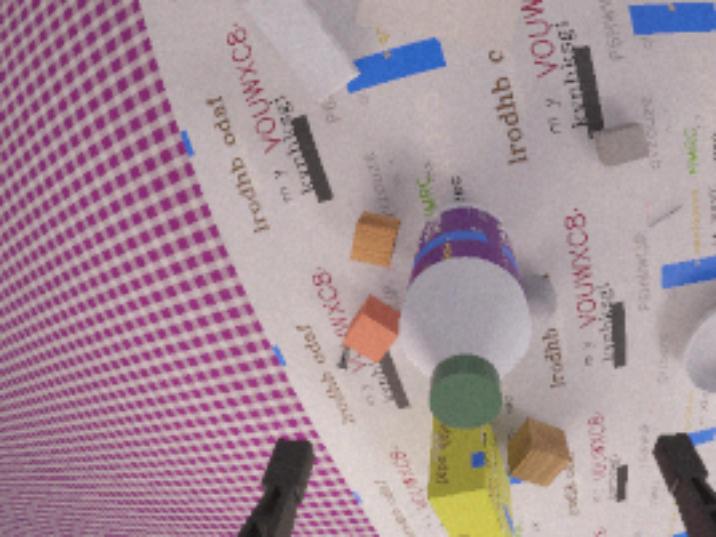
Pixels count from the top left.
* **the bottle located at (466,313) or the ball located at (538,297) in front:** The bottle
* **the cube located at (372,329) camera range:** 0.345 metres
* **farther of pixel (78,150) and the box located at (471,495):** Pixel (78,150)
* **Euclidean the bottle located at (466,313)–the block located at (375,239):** 0.133 metres
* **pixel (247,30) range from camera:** 0.305 metres
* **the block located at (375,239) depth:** 0.320 metres
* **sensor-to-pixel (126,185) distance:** 1.210 metres
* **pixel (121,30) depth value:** 1.034 metres
